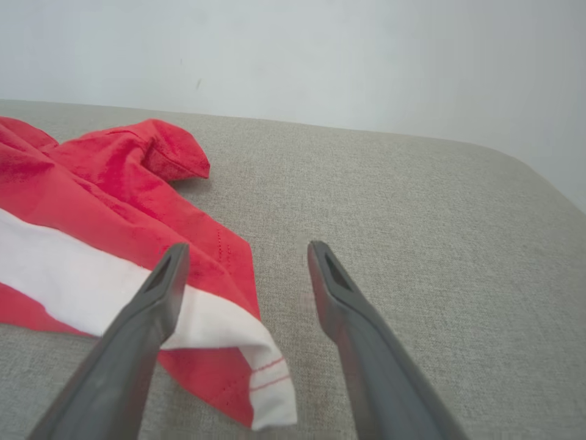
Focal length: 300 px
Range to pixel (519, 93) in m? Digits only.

0.558

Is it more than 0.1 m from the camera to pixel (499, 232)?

Yes.

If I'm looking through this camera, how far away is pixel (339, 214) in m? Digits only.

0.235

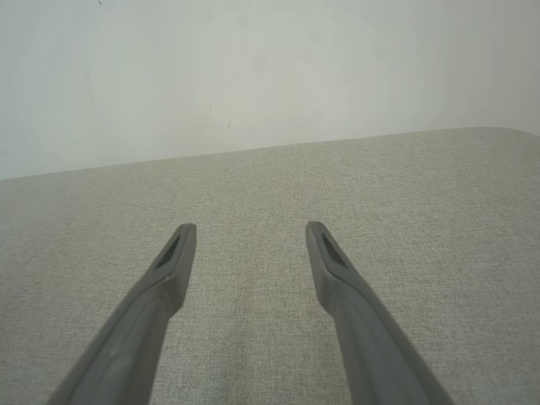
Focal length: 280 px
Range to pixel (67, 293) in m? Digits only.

0.214

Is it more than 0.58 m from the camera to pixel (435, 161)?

No.

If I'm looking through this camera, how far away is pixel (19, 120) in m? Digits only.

0.624

